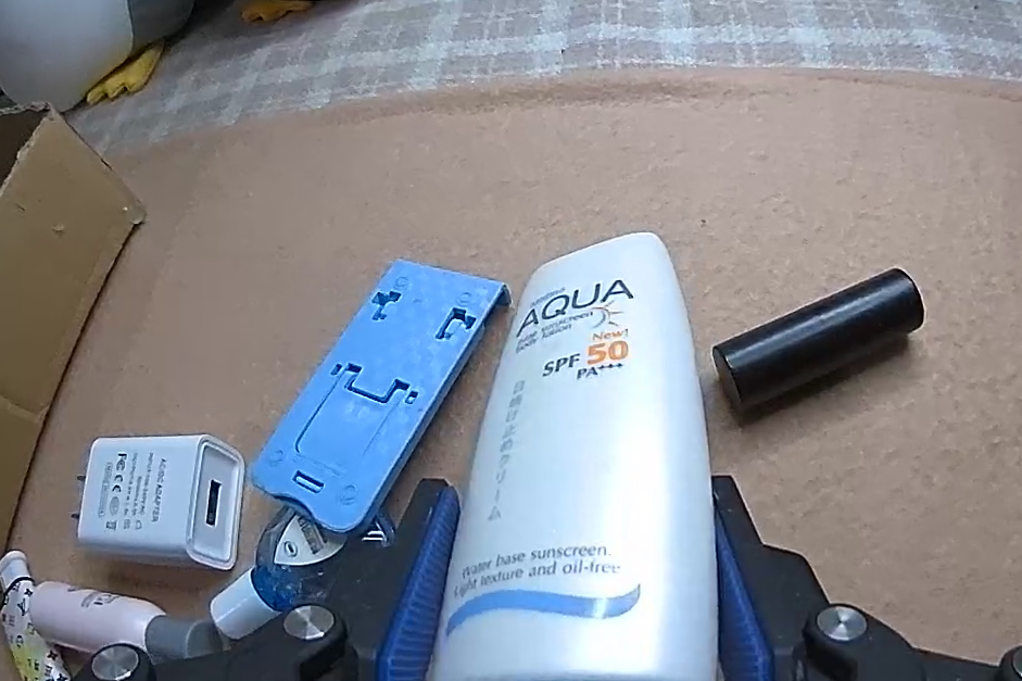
(1) left or right: which way does the white charger go to reach the black cylinder?
Solution: right
(2) For the white AQUA sunscreen tube to reach the white charger, which depth direction relative to the camera is needed: farther or closer?
Solution: farther
(3) Image-space vertical direction of the black cylinder relative to the white AQUA sunscreen tube: up or down?
Solution: up
(4) Is the white AQUA sunscreen tube closer to the camera than the black cylinder? Answer closer if so, farther if not.
Solution: closer
